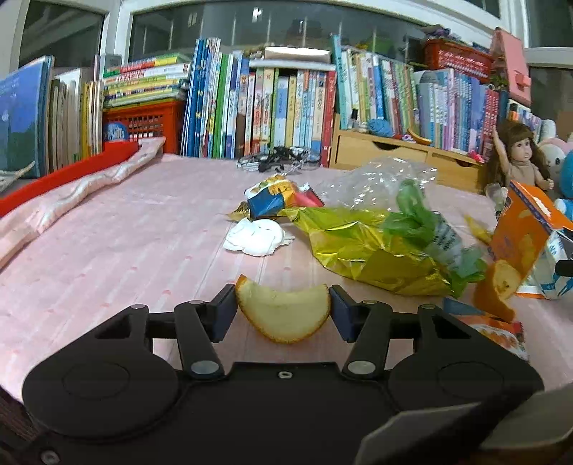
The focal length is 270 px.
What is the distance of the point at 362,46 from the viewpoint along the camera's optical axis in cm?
56.3

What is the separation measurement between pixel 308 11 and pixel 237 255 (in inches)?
33.77

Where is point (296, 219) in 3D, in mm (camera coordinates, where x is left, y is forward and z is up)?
(-11, 244, 5)

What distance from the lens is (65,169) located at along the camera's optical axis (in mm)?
316

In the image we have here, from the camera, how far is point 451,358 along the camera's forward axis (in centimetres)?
5.5

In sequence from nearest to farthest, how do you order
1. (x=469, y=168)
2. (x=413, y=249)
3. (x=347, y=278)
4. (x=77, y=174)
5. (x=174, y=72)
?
(x=413, y=249)
(x=347, y=278)
(x=77, y=174)
(x=174, y=72)
(x=469, y=168)

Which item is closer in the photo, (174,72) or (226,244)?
(226,244)

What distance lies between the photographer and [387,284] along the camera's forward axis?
199 millimetres

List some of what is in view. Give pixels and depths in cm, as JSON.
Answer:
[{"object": "pink cloth", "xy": [107, 258], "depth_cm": 20.9}]

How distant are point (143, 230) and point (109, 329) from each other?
21.1 centimetres

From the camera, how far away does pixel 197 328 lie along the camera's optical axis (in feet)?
0.260

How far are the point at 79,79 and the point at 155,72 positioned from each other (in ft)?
0.620

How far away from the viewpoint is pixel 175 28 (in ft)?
2.303

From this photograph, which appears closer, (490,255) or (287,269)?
(287,269)

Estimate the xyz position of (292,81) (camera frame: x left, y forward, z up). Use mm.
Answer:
(-19, 572, 344)

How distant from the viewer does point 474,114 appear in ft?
1.835

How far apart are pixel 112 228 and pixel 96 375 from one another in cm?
25.8

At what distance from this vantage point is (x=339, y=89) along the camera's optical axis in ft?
1.888
